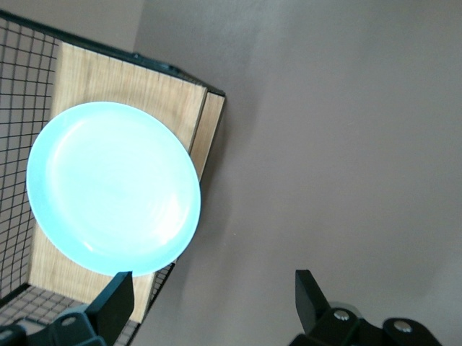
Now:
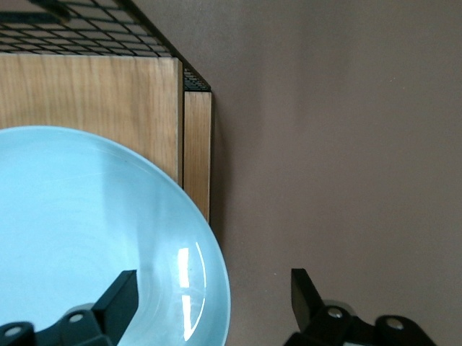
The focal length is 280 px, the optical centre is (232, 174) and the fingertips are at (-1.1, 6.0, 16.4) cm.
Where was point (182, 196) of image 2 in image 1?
[190, 165]
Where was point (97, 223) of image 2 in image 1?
[138, 162]
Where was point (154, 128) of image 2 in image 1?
[183, 120]
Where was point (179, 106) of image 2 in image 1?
[199, 112]
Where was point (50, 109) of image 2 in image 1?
[130, 95]
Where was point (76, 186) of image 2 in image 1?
[133, 139]
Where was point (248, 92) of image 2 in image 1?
[250, 104]
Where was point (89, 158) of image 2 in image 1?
[144, 127]
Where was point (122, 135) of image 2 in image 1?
[165, 119]
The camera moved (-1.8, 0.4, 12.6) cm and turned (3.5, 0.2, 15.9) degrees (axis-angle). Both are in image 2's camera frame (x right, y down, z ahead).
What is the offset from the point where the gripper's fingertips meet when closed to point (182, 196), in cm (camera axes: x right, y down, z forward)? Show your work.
Match in image 1: (190, 165)
Lens distortion: small
Corrected for the turn = (190, 165) rotated by (-3.5, -0.2, -15.9) degrees = (190, 194)
Disparity in x = 190 - 182 = 8 px, too small to triangulate
Depth by eye ≈ 14.7 cm
Right of the camera = (x - centre x) × depth / focal length = (182 - 232) × 14.7 / 280 = -2.6 cm
Down from the camera = (y - centre y) × depth / focal length = (196 - 174) × 14.7 / 280 = 1.2 cm
Offset = (right, down, depth) - fingertips = (-2.6, 1.2, 14.7) - (-1.1, 6.0, 16.4) = (-1.5, -4.8, -1.7) cm
Between the fingers? no
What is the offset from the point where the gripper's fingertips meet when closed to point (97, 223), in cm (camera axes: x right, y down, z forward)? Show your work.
Match in image 1: (138, 162)
Lens distortion: small
Corrected for the turn = (138, 162) rotated by (-3.5, -0.2, -15.9) degrees = (139, 205)
Disparity in x = 139 - 97 = 42 px
Pixels from centre = 139 - 232 = -93 px
Depth = (focal length × move right - pixels from centre × move ahead) / disparity = (280 × (-1.8) - (-93) × 12.6) / 42 = (-504 - (-1171.8)) / 42 = 667.8 / 42 = 15.9 cm
Right of the camera = (x - centre x) × depth / focal length = (97 - 232) × 15.9 / 280 = -7.7 cm
Down from the camera = (y - centre y) × depth / focal length = (223 - 174) × 15.9 / 280 = 2.8 cm
Offset = (right, down, depth) - fingertips = (-7.7, 2.8, 15.9) - (-1.1, 6.0, 16.4) = (-6.6, -3.2, -0.5) cm
Between the fingers? no
